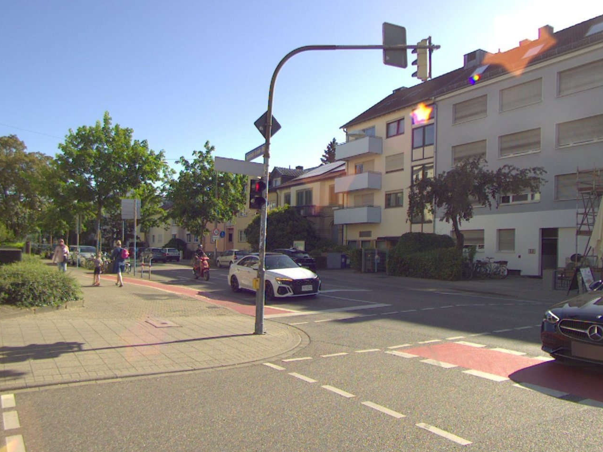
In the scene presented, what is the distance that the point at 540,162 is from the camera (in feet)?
93.6

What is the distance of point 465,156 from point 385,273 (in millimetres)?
7714

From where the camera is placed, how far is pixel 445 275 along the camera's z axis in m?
24.8

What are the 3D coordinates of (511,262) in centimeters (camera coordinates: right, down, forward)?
(1268, 218, 2967)

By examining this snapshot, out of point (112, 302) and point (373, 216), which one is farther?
point (373, 216)

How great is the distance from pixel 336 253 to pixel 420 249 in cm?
984

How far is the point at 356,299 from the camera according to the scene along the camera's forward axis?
14.0 metres

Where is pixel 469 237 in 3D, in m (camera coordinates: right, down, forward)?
(11.12, 0.74, 32.39)

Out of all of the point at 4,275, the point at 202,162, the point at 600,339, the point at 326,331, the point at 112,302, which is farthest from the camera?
the point at 202,162

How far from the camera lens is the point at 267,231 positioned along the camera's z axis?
39.3 m

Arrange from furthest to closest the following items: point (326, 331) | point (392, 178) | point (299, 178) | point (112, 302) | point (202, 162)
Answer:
point (299, 178), point (202, 162), point (392, 178), point (112, 302), point (326, 331)

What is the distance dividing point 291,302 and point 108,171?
68.0ft

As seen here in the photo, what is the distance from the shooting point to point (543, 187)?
92.8ft

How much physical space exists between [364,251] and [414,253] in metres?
4.26

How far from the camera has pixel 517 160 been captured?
2966 cm

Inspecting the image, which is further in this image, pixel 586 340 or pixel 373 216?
pixel 373 216

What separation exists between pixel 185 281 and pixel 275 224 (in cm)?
1998

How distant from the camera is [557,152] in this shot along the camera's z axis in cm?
2782

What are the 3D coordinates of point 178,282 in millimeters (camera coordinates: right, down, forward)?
(-5096, 2257, 18991)

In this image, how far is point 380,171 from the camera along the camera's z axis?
39.3 m

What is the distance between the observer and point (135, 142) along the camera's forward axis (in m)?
29.2

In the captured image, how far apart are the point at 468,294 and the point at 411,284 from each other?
14.5 ft

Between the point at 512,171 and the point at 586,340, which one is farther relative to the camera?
the point at 512,171
